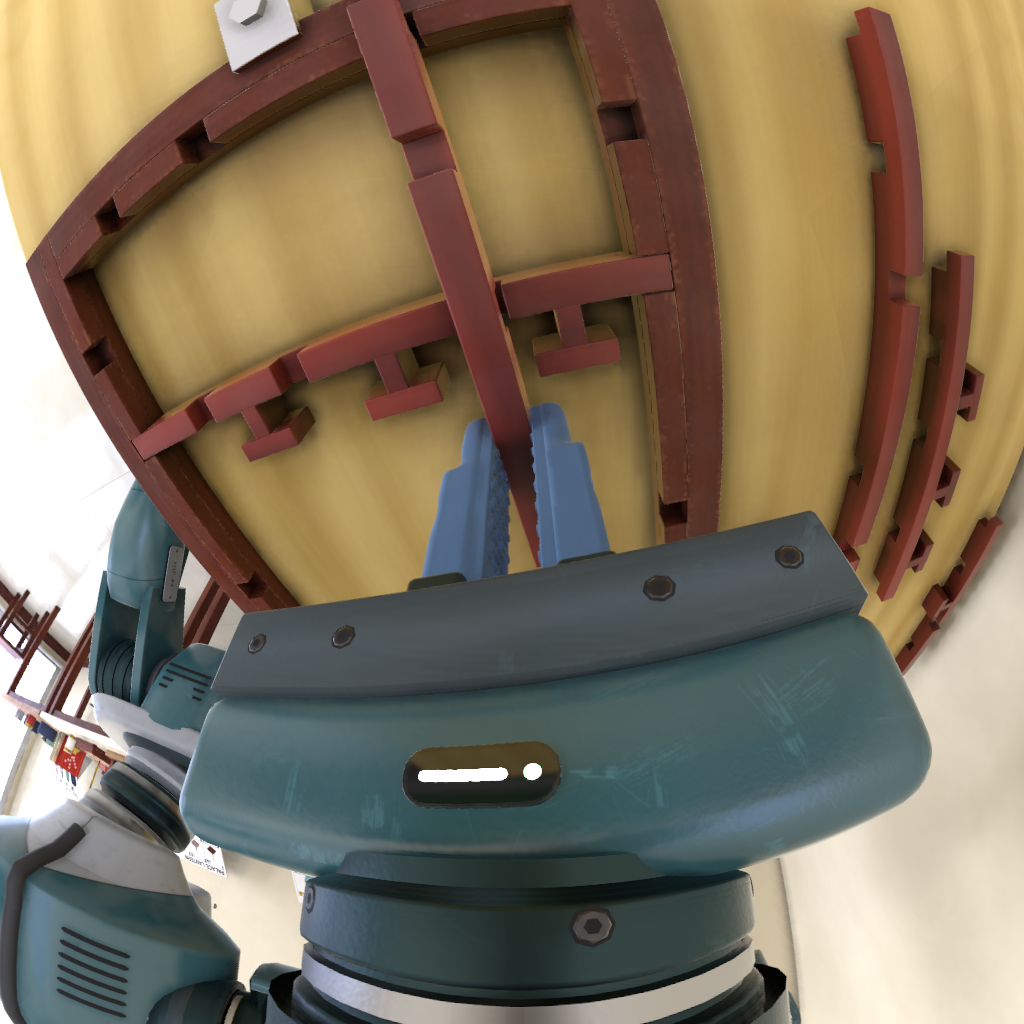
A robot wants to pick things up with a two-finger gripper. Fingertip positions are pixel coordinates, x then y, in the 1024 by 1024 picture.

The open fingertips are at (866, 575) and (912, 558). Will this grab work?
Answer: No

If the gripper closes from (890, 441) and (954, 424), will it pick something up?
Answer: Yes

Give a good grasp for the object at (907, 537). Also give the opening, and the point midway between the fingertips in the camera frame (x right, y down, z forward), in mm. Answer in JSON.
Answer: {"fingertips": [[901, 459], [959, 440]], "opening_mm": 56, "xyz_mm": [241, -36, 168]}

